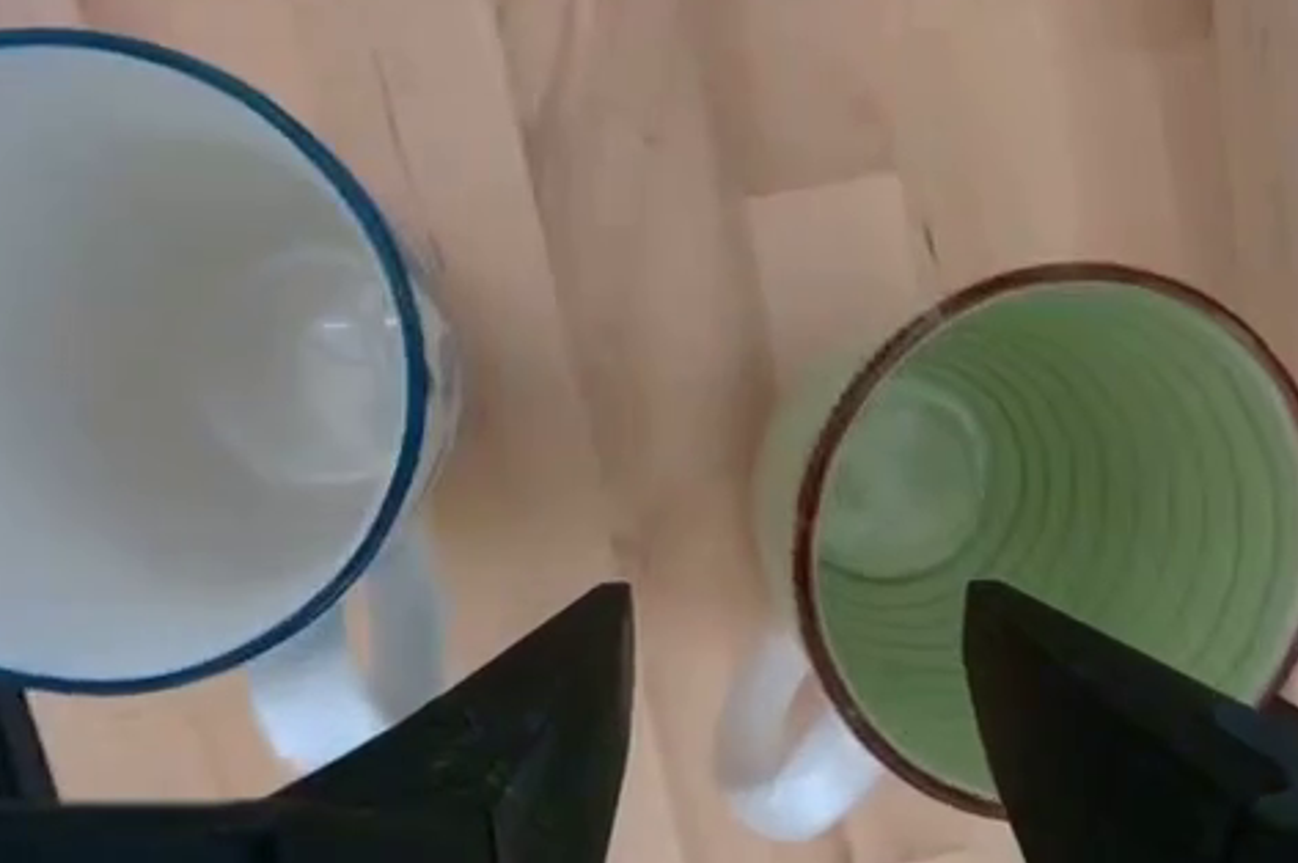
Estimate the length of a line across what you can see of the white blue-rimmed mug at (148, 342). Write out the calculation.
True size: about 8.2 cm
Edge pixels: (148, 45), (148, 691)
Size in the image = 691 - 45 = 646 px
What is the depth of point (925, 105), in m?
0.23
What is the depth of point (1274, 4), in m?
0.24
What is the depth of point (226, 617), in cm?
13.1
